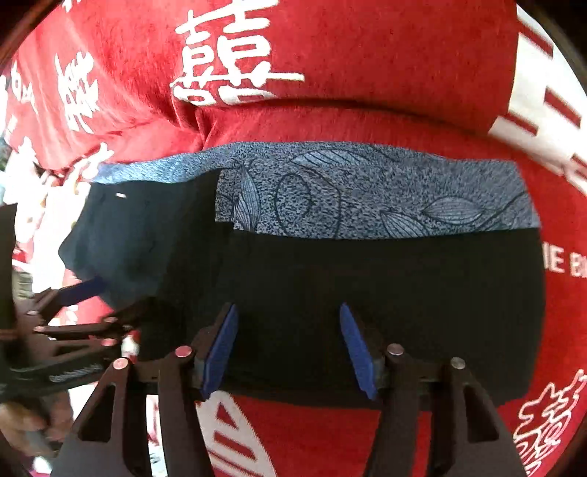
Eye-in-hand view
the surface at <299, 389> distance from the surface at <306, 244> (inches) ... 4
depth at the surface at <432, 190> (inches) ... 6
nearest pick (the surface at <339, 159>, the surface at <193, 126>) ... surface at <339, 159>
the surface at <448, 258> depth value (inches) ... 5
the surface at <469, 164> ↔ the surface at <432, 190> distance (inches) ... 2
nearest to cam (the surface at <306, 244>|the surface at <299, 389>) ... surface at <299, 389>
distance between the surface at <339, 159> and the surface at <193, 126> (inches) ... 9
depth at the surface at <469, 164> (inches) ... 6
